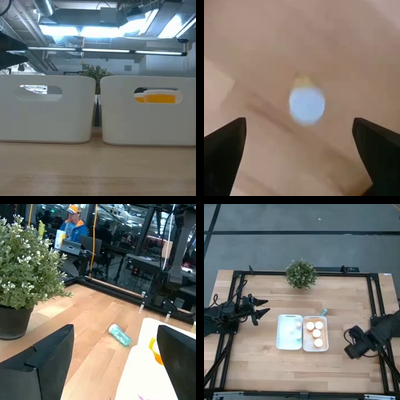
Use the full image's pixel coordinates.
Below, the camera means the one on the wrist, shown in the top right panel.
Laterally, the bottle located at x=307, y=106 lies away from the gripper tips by 5 millimetres to the right.
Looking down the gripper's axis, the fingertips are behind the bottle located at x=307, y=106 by 29 millimetres.
